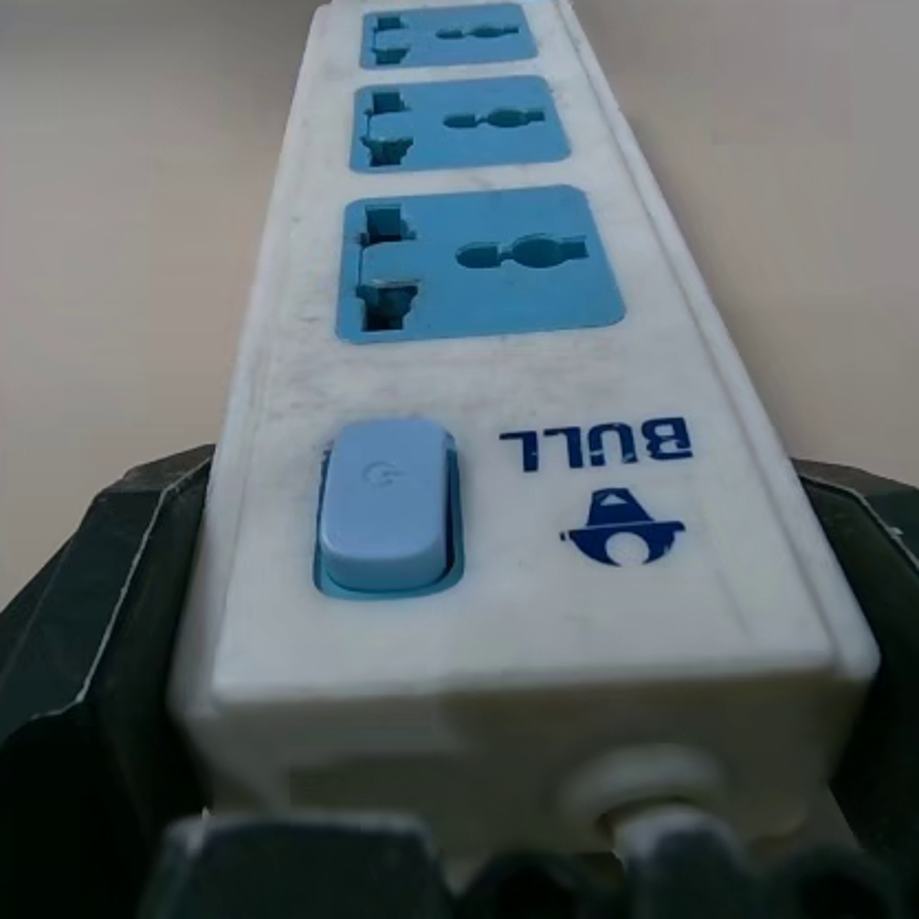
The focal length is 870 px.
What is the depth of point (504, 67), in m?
0.154
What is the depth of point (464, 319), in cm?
9.7
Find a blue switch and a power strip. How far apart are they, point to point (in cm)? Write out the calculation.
Blue switch: at (390, 511), depth ~ 7.1 cm
Power strip: at (522, 594), depth ~ 6.9 cm
Offset in the image plane ~ 1.2 cm
Depth offset = 7.1 - 6.9 = 0.2 cm
Distance = sqrt(offset in the image plane**2 + depth offset**2) = sqrt(1.2**2 + 0.2**2) = 1.2 cm
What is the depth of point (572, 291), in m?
0.100
